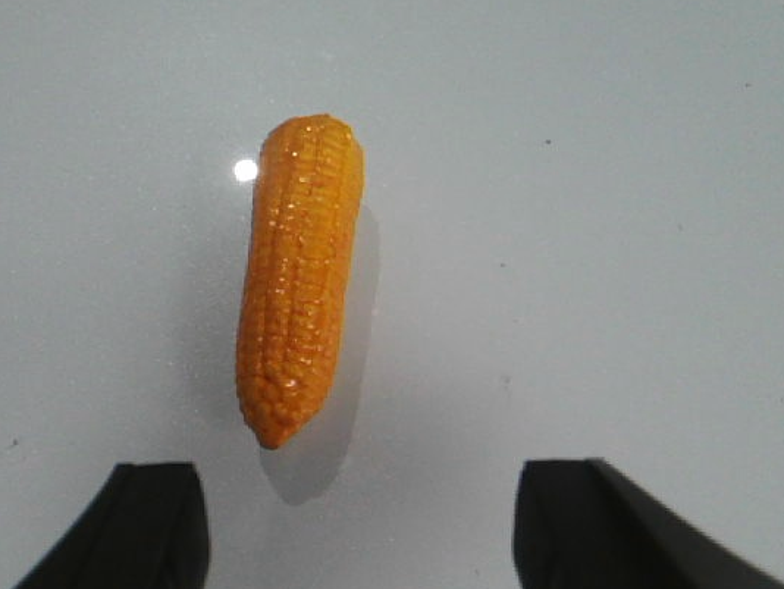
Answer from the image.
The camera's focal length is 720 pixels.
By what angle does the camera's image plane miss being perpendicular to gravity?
22 degrees

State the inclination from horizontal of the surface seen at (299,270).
8 degrees

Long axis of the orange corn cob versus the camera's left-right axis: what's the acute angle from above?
86 degrees

